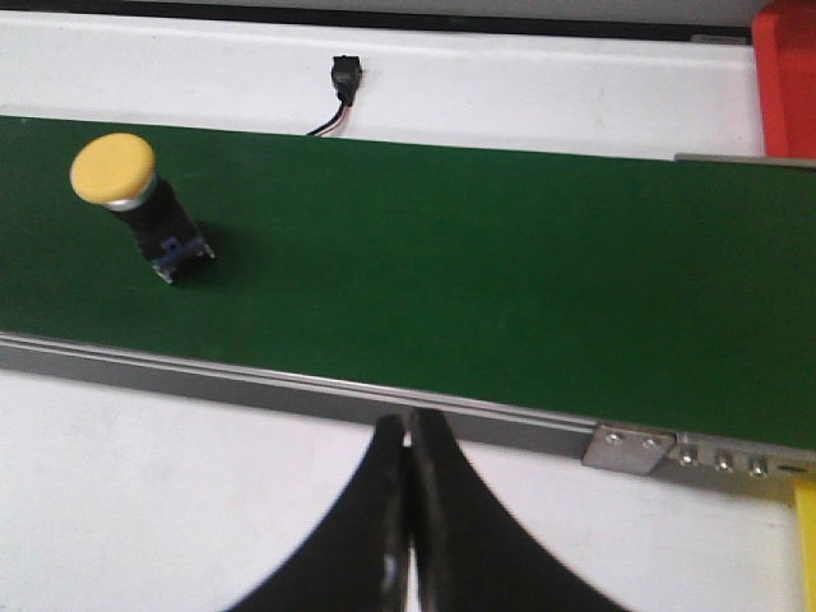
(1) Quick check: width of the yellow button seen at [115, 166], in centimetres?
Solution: The yellow button seen at [115, 166] is approximately 3.5 centimetres in width.
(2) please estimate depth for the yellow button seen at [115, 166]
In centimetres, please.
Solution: The yellow button seen at [115, 166] has a depth from the camera of 27.1 centimetres.
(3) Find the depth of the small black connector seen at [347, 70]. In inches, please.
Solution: The small black connector seen at [347, 70] sits 18.6 inches from the camera.
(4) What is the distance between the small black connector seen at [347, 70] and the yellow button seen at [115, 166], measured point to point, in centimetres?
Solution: A string stretched from the small black connector seen at [347, 70] to the yellow button seen at [115, 166] would measure 24.5 centimetres.
